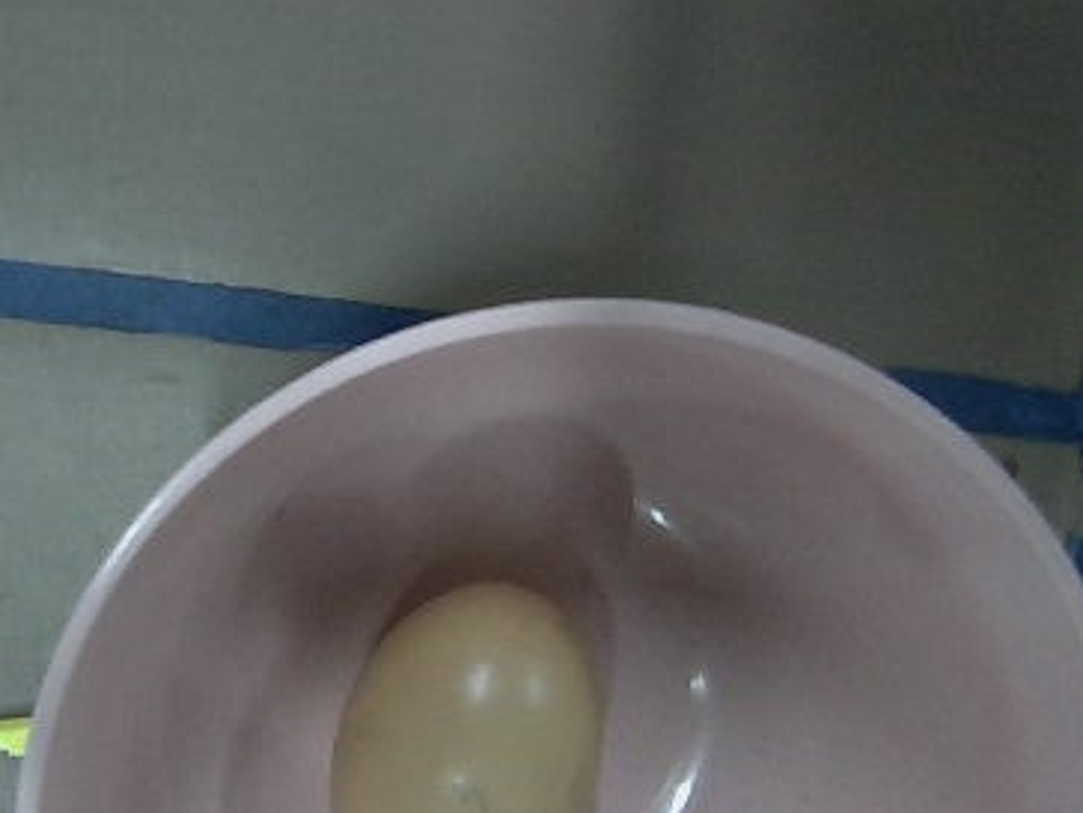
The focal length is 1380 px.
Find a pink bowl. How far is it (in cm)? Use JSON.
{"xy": [870, 719], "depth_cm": 22.0}
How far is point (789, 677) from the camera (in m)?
0.232
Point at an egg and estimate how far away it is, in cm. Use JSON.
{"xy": [465, 754], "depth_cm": 20.8}
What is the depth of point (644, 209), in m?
0.237
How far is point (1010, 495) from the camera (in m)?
0.178
